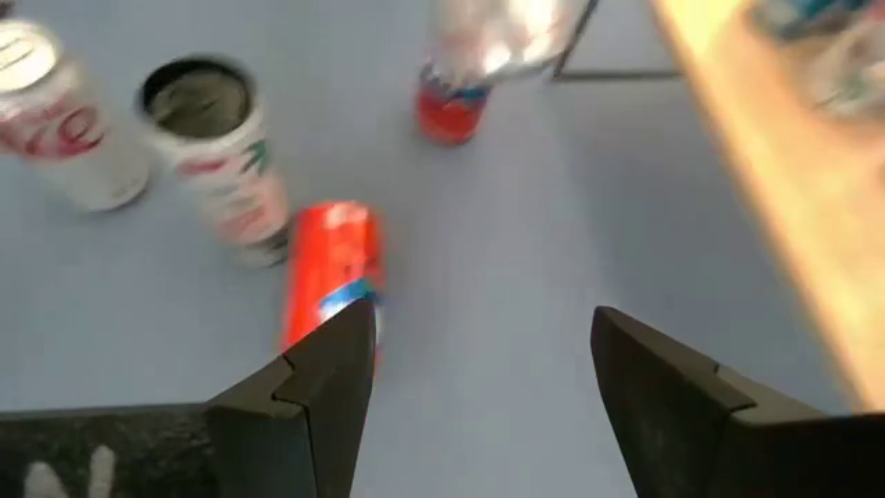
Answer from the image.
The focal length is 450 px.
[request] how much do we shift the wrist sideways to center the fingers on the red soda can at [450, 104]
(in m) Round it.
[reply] Left 0.01 m
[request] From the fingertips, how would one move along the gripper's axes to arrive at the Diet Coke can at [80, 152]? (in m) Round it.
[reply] Left 0.25 m; up 0.01 m; forward 0.20 m
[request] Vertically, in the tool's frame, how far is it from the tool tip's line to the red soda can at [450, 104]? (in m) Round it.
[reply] Up 0.04 m
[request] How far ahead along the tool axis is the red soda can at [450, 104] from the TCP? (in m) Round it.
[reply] 0.30 m
